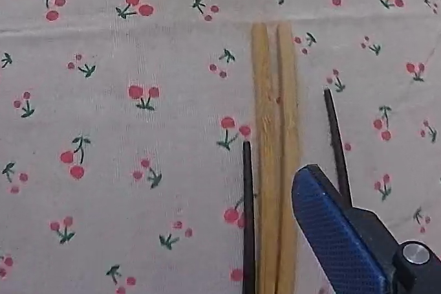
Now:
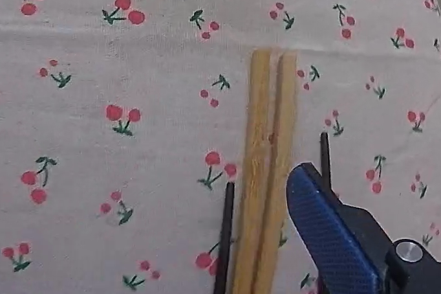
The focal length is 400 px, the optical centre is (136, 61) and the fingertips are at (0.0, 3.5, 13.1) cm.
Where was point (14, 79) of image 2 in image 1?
[46, 75]
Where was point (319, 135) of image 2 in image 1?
[322, 93]
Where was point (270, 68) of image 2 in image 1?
[269, 39]
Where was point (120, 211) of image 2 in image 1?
[150, 177]
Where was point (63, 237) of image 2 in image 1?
[101, 207]
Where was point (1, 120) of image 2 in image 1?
[38, 110]
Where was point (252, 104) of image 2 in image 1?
[257, 72]
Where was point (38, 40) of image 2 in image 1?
[63, 40]
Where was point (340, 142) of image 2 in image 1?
[343, 97]
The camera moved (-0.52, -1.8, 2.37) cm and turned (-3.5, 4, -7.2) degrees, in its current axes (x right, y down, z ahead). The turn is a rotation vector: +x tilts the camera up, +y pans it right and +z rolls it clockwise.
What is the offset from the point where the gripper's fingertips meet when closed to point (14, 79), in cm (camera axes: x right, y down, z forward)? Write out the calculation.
Same point in image 1: (46, 75)
Lens distortion: small
Corrected for the turn = (46, 75) rotated by (3.5, -4, 7.2) degrees = (17, 37)
Shift in y = 37 − 79 = -42 px
Pixels from centre = 37 − 61 = -24 px
Depth = (focal length × move down − pixels from centre × move ahead) ÷ shift = (400 × (-1.8) − (-24) × 2.37) ÷ (-42) = (-720 − (-56.88)) ÷ (-42) = -663.12 ÷ (-42) = 15.8 cm
Right of the camera ≈ -5.0 cm
Down from the camera ≈ 0.7 cm
From the fingertips = (right, down, depth) − fingertips = (-5.0, 0.7, 15.8) − (0.0, 3.5, 13.1) = (-5.0, -2.8, 2.7) cm
Between the fingers? no
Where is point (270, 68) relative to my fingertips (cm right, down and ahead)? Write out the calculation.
Same point in image 1: (269, 39)
Lens distortion: small
Corrected for the turn = (269, 39) rotated by (3.5, -4, 7.2) degrees = (242, 30)
Shift in y = 30 − 68 = -38 px
Pixels from centre = 30 − 61 = -31 px
Depth = (focal length × move down − pixels from centre × move ahead) ÷ shift = (400 × (-1.8) − (-31) × 2.37) ÷ (-38) = (-720 − (-73.47)) ÷ (-38) = -646.53 ÷ (-38) = 17.0 cm
Right of the camera ≈ 6.0 cm
Down from the camera ≈ 0.3 cm
From the fingertips = (right, down, depth) − fingertips = (6.0, 0.3, 17.0) − (0.0, 3.5, 13.1) = (6.0, -3.2, 3.9) cm
Between the fingers? no
